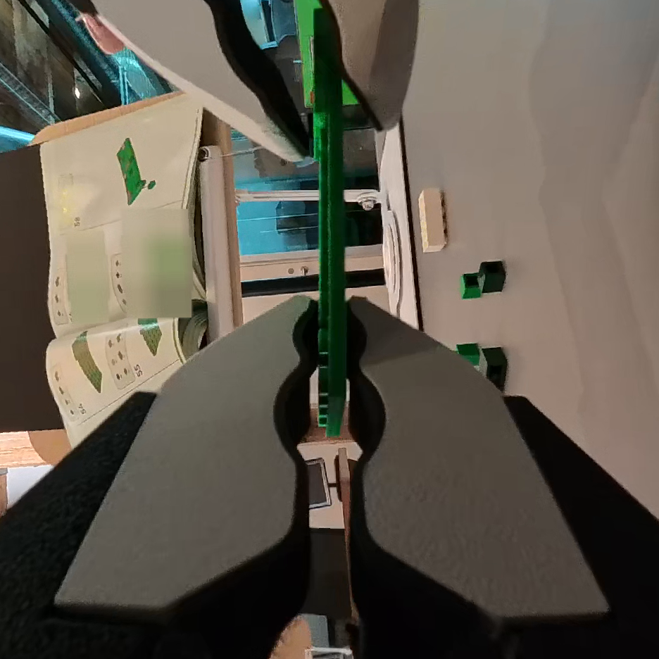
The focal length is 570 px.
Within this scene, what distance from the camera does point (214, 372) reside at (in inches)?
3.95

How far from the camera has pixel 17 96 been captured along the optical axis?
4.40 meters

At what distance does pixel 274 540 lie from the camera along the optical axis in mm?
70

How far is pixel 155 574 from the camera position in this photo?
66 mm

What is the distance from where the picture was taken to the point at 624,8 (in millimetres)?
125

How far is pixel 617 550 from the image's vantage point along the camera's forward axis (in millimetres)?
70

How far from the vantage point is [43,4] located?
15.549ft

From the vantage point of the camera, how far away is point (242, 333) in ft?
0.36
